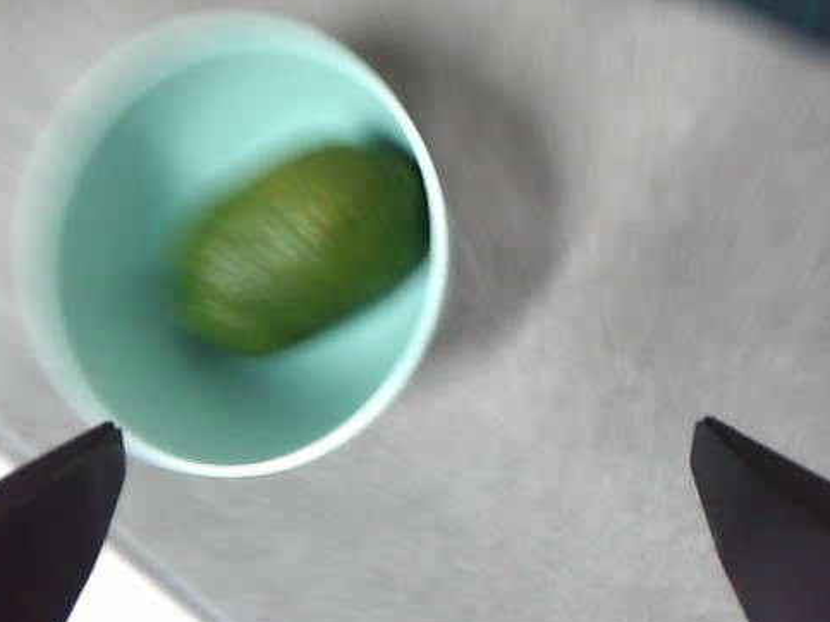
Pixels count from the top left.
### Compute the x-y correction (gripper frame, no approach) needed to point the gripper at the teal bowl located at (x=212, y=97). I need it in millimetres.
Left: 61mm, up: 32mm.

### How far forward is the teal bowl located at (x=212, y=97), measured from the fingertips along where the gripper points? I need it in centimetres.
13.8cm.

